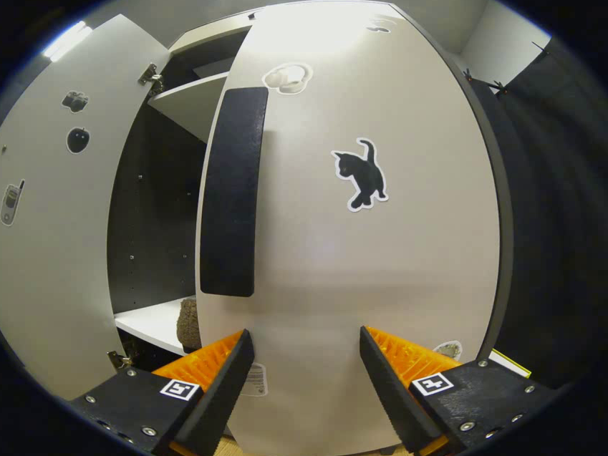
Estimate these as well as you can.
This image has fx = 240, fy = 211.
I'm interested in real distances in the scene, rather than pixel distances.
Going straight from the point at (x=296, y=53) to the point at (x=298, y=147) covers 13.4 centimetres.
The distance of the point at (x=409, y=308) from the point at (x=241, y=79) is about 25.7 centimetres.
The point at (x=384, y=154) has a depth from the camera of 15.1 centimetres.
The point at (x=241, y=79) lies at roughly 16.3 centimetres from the camera.
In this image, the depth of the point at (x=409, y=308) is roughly 14.2 centimetres.
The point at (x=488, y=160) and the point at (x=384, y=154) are 11.0 centimetres apart.
